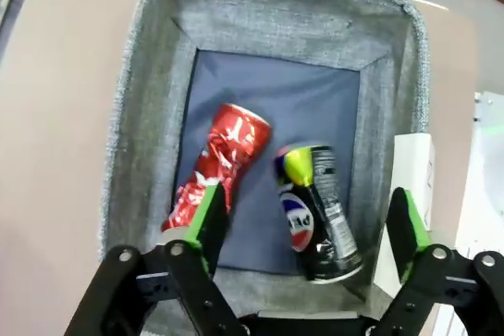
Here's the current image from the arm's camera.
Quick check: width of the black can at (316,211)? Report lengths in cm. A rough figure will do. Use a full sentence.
In reality, the black can at (316,211) is 4 cm wide.
